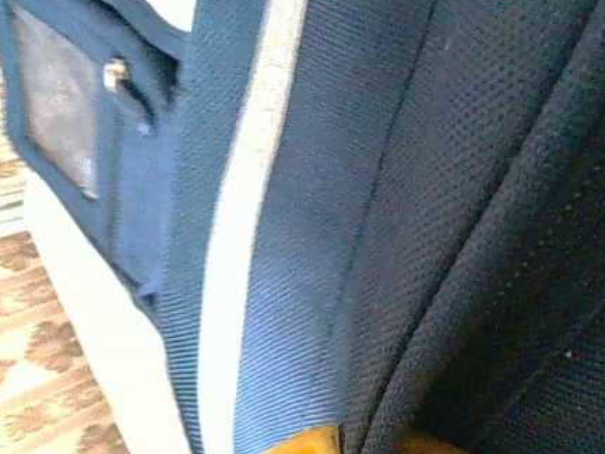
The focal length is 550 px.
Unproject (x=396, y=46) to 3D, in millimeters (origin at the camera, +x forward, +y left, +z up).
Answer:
(85, -15, 28)

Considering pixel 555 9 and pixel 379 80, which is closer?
pixel 555 9

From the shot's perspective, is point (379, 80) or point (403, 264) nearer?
point (403, 264)

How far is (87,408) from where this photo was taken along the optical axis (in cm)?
68.9

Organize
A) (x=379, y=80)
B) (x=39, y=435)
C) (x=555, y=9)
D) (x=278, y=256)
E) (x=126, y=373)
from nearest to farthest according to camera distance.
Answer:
(x=555, y=9)
(x=379, y=80)
(x=278, y=256)
(x=126, y=373)
(x=39, y=435)

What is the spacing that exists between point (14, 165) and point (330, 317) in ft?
2.158

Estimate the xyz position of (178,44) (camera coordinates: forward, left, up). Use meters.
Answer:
(0.200, 0.044, 0.065)

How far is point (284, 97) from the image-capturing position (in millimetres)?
108

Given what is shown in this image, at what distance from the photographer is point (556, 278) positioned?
0.062 metres

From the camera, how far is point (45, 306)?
0.713 meters

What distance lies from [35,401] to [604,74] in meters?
0.740

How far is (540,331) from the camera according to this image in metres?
0.065

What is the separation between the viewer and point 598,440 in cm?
6.3

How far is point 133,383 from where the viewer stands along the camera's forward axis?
0.549 metres

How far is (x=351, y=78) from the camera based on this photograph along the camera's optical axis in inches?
3.69

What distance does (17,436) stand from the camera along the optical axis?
0.645 meters

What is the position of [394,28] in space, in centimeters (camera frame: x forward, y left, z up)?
(8.5, -1.4, 3.1)

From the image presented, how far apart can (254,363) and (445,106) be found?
0.077 meters

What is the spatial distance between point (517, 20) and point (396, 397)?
4.5cm

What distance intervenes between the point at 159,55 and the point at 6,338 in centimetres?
58.8

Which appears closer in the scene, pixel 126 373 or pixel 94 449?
pixel 126 373

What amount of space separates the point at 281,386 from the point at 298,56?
2.56 inches

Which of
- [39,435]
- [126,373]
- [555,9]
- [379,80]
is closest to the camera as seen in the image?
[555,9]
